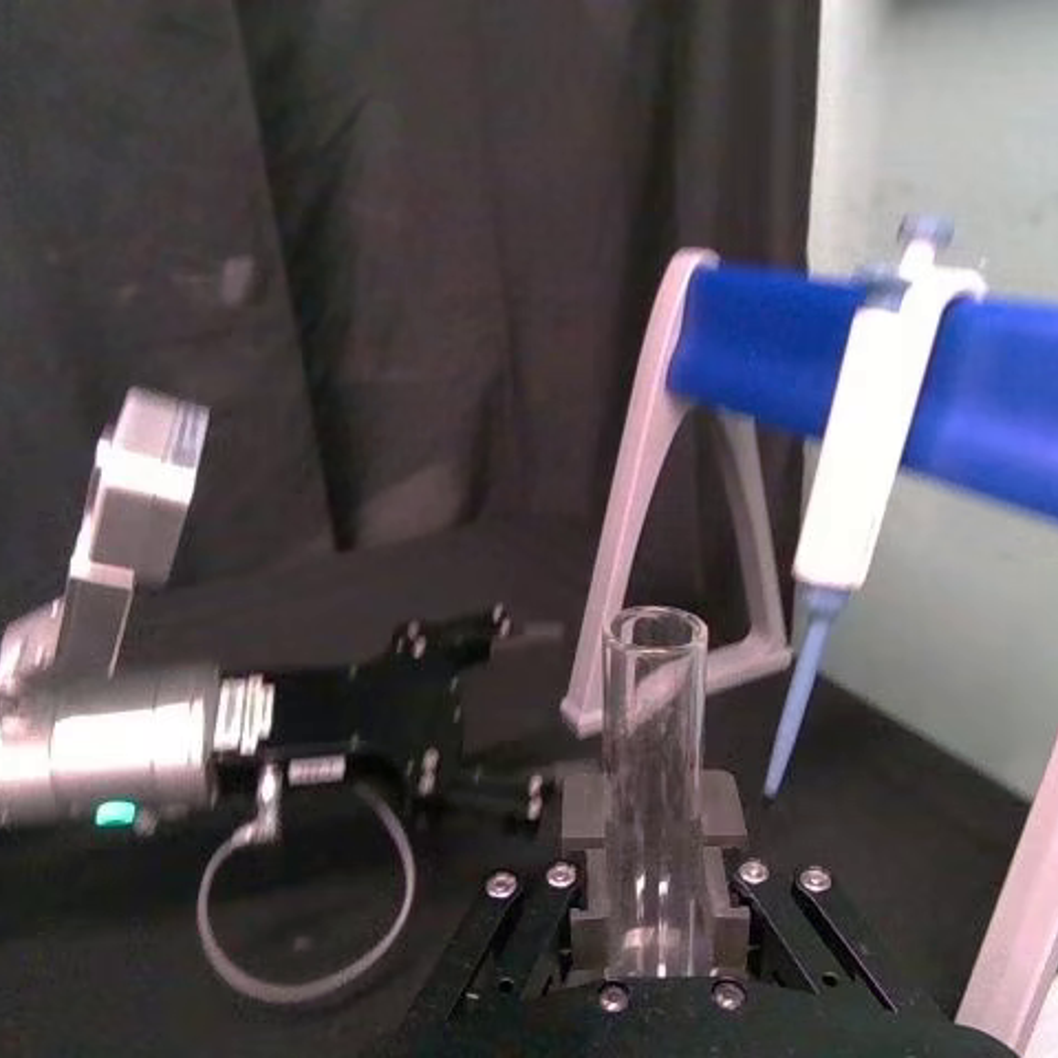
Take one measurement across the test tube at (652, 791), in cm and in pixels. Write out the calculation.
Real span ≈ 1.5 cm
Edges: (609, 792), (699, 791)
Span in the image = √((699 − 609)² + (792 − 791)²) = 90 px
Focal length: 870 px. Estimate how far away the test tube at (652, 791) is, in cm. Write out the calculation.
Depth = focal length × real span ÷ span in the image = 870 × 1.5 ÷ 90 = 14.5 cm
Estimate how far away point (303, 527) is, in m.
0.752
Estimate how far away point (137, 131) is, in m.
0.594
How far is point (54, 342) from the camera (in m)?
0.617
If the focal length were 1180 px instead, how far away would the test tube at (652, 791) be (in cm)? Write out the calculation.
Depth = focal length × real span ÷ span in the image = 1180 × 1.5 ÷ 90 = 19.7 cm
